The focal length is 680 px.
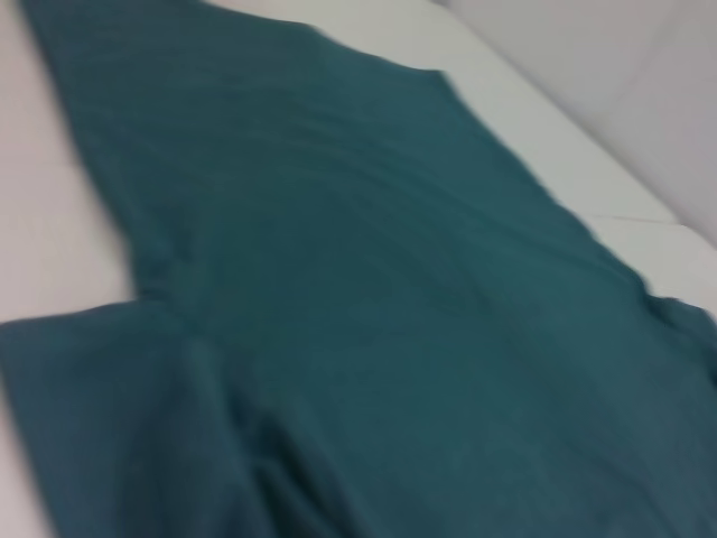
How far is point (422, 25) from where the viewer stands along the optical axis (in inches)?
42.16

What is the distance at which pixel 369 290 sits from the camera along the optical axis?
0.452 meters

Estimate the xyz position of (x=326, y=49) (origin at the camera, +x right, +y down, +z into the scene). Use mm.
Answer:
(-27, -252, 773)

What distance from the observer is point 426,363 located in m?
0.421

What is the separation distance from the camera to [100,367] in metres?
0.308

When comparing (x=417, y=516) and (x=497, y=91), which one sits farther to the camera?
(x=497, y=91)

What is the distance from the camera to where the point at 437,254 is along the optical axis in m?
0.533

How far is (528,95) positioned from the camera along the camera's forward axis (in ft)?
3.462

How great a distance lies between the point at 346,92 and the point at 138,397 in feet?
1.558

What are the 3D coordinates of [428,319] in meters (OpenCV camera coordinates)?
(0.052, 0.032, 0.459)

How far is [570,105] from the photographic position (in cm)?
106.0

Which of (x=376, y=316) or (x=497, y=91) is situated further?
(x=497, y=91)

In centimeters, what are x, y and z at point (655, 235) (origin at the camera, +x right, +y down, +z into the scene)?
(37.1, -4.5, 83.7)

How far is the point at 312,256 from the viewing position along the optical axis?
0.450 m

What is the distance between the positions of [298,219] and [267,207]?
23mm

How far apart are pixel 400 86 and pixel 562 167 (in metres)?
0.238

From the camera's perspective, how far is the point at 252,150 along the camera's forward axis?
519 mm

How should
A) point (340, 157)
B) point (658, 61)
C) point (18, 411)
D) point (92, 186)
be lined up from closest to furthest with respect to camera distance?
point (18, 411), point (92, 186), point (340, 157), point (658, 61)

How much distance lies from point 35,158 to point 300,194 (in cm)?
18.0

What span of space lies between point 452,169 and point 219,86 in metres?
0.243

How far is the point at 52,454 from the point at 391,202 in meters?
0.355

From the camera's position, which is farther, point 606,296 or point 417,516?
point 606,296

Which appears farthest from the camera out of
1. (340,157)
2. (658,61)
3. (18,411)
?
(658,61)
